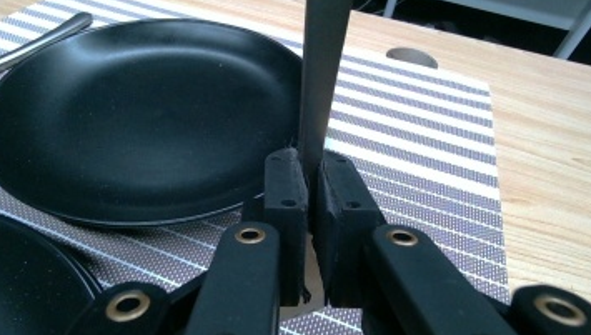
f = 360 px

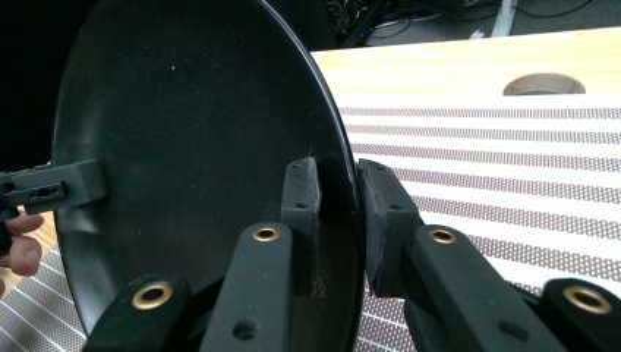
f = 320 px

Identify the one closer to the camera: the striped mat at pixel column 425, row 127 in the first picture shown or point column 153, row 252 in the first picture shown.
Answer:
point column 153, row 252 in the first picture shown
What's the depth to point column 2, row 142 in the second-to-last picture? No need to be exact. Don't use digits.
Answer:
nineteen centimetres
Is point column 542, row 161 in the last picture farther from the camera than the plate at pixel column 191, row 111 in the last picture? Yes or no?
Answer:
yes
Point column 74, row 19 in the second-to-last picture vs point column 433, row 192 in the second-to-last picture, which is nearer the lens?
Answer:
point column 433, row 192 in the second-to-last picture
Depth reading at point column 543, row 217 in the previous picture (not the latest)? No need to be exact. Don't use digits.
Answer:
twenty-three centimetres
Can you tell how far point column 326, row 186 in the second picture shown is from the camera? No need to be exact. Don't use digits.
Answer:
ten centimetres
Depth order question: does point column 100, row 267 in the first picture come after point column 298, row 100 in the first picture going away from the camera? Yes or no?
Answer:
no
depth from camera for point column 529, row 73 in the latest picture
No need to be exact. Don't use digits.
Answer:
twenty-five centimetres
